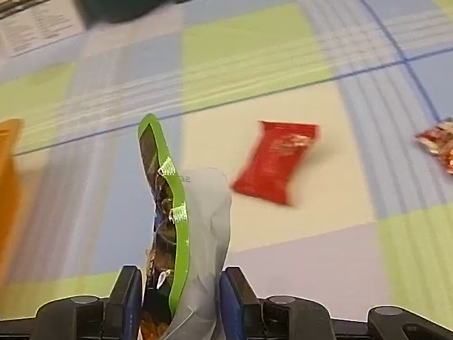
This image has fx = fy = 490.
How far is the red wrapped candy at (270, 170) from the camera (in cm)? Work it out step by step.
Real span ≈ 6.5 cm
Edge pixels: (259, 199), (290, 122)
Span in the image = √((290 − 259)² + (199 − 122)²) = 83 px
Depth = focal length × real span / span in the image = 490 × 6.5 / 83 = 38.4 cm
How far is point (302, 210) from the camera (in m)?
0.343
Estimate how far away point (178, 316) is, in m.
0.126
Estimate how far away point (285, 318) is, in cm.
9.6
